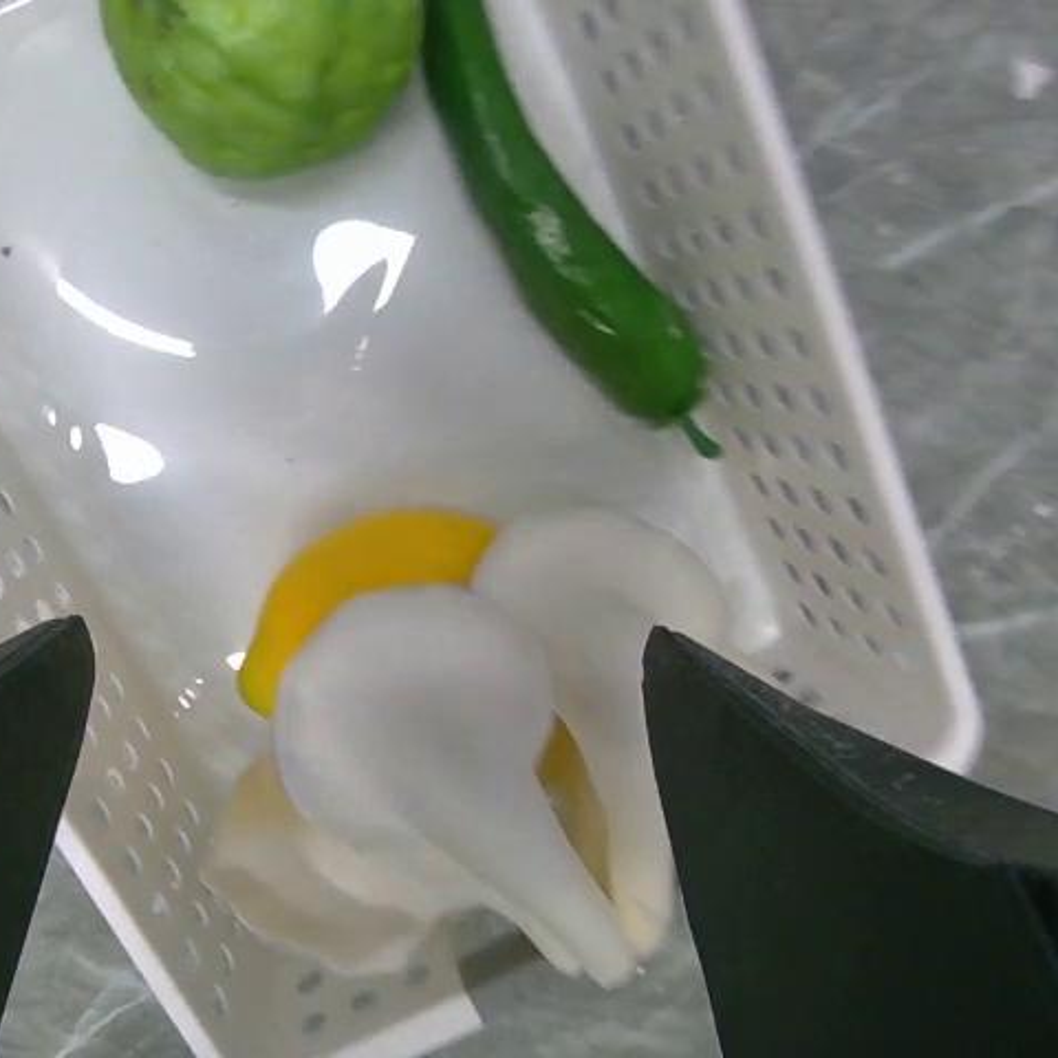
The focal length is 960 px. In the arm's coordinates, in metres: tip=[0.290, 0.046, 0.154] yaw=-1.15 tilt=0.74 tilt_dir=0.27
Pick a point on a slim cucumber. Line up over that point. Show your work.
Slim cucumber: at (618, 325)
Where the gripper would land: (329, 538)
Gap right in the picture ≈ 0.076 m
Gap up in the picture ≈ 0.057 m
Picture right, in the arm's axes = (cos(yaw), sin(yaw)) = (cos(-1.15), sin(-1.15)) = (0.408, -0.913)
Picture up, in the arm's axes = (-sin(yaw), cos(yaw)) = (0.913, 0.408)
Move = gap right · picture right + gap up · picture up = 0.076 · (0.408, -0.913) + 0.057 · (0.913, 0.408) = (0.083, -0.046) m
Target = tip + move = (0.290, 0.046) + (0.083, -0.046) = (0.373, 0.000) m
Length of the move = √(0.083² + (-0.046)²) = 0.095 m
Already lined up (within 0.02 m)? 0.095 ≥ 0.02, so no
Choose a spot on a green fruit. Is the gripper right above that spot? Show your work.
Green fruit: at (261, 78)
Where the gripper would land: (329, 538)
Gap right in the picture ≈ -0.017 m
Gap up in the picture ≈ 0.104 m
Picture right, in the arm's axes = (cos(yaw), sin(yaw)) = (cos(-1.15), sin(-1.15)) = (0.408, -0.913)
Picture up, in the arm's axes = (-sin(yaw), cos(yaw)) = (0.913, 0.408)
Move = gap right · picture right + gap up · picture up = -0.017 · (0.408, -0.913) + 0.104 · (0.913, 0.408) = (0.088, 0.058) m
Target = tip + move = (0.290, 0.046) + (0.088, 0.058) = (0.378, 0.104) m
Length of the move = √(0.088² + 0.058²) = 0.105 m
Lined up (within 0.02 m)? 0.105 ≥ 0.02, so no
